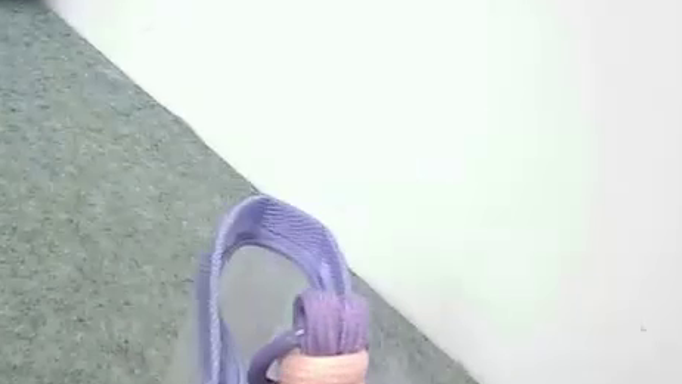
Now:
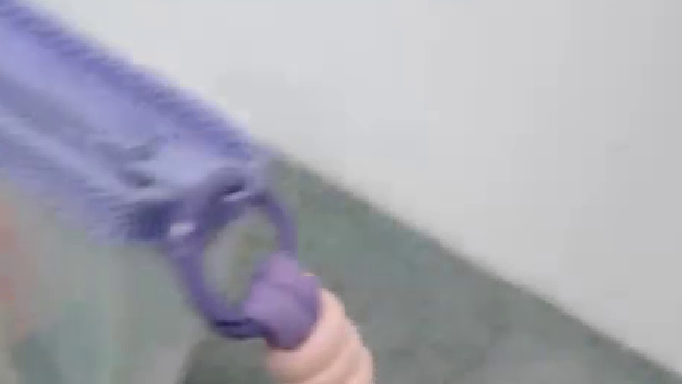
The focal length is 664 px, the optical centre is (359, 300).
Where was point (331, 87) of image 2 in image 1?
[419, 243]
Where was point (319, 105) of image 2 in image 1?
[406, 254]
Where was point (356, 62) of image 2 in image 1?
[443, 230]
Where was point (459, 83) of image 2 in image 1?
[520, 262]
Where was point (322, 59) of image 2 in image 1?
[417, 222]
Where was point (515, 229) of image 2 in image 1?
out of view
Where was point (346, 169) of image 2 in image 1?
[416, 306]
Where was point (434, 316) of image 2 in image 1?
out of view
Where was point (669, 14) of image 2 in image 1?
out of view
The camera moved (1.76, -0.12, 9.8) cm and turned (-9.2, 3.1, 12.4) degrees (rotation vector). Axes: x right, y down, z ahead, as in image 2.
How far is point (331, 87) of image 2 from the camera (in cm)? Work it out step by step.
Match in image 1: (419, 243)
Lens distortion: small
Corrected for the turn = (419, 243) rotated by (9.2, -3.1, -12.4) degrees = (359, 126)
Parallax in y = 126 − 87 = 39 px
Pixels from centre = 126 − 300 = -174 px
Depth = (focal length × move down − pixels from centre × move ahead) ÷ parallax = (664 × (-0.12) − (-174) × 9.8) ÷ 39 = (-79.68 − (-1705.2)) ÷ 39 = 1625.52 ÷ 39 = 41.7 cm
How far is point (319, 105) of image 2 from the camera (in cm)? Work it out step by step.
Match in image 1: (406, 254)
Lens distortion: small
Corrected for the turn = (406, 254) rotated by (9.2, -3.1, -12.4) degrees = (348, 140)
Parallax in y = 140 − 105 = 35 px
Pixels from centre = 140 − 300 = -160 px
Depth = (focal length × move down − pixels from centre × move ahead) ÷ parallax = (664 × (-0.12) − (-160) × 9.8) ÷ 35 = (-79.68 − (-1568)) ÷ 35 = 1488.32 ÷ 35 = 42.5 cm
